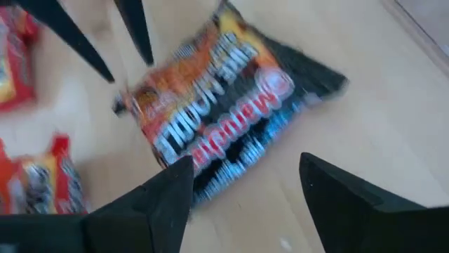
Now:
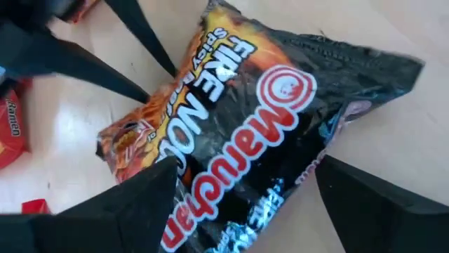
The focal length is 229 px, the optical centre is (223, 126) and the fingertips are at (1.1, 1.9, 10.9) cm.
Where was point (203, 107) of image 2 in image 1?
[222, 88]
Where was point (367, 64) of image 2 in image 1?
[320, 74]
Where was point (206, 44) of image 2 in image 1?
[222, 44]
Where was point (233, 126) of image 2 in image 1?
[240, 101]
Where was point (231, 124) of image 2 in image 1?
[238, 99]
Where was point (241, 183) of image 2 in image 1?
[242, 137]
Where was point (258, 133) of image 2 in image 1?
[256, 107]
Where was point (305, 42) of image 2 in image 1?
[288, 54]
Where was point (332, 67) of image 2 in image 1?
[301, 73]
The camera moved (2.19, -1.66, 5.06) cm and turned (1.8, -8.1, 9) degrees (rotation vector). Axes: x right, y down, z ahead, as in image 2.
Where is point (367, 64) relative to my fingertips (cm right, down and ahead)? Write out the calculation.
In image 1: (320, 74)
Lens distortion: small
Corrected for the turn = (320, 74) rotated by (-1.8, 8.1, -9) degrees = (350, 60)
Parallax in x = 350 − 367 = -17 px
Pixels from centre = 350 − 223 = 127 px
Depth = (focal length × move right − pixels from centre × move ahead) / parallax = (229 × 2.19 − 127 × 5.06) / (-17) = (501.51 − 642.62) / (-17) = -141.11 / (-17) = 8.3 cm
Right of the camera = (x − centre x) × depth / focal length = (367 − 223) × 8.3 / 229 = 5.2 cm
Down from the camera = (y − centre y) × depth / focal length = (64 − 126) × 8.3 / 229 = -2.2 cm
Offset = (right, down, depth) − fingertips = (5.2, -2.2, 8.3) − (1.1, 1.9, 10.9) = (4.1, -4.1, -2.6) cm
Between the fingers? no
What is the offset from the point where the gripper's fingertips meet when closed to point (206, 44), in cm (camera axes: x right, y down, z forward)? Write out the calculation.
In image 1: (222, 44)
Lens distortion: small
Corrected for the turn = (222, 44) rotated by (-1.8, 8.1, -9) degrees = (242, 50)
Parallax in x = 242 − 206 = 36 px
Pixels from centre = 242 − 223 = 19 px
Depth = (focal length × move right − pixels from centre × move ahead) / parallax = (229 × 2.19 − 19 × 5.06) / 36 = (501.51 − 96.14) / 36 = 405.37 / 36 = 11.3 cm
Right of the camera = (x − centre x) × depth / focal length = (206 − 223) × 11.3 / 229 = -0.8 cm
Down from the camera = (y − centre y) × depth / focal length = (44 − 126) × 11.3 / 229 = -4.0 cm
Offset = (right, down, depth) − fingertips = (-0.8, -4.0, 11.3) − (1.1, 1.9, 10.9) = (-1.9, -5.9, 0.4) cm
Between the fingers? no
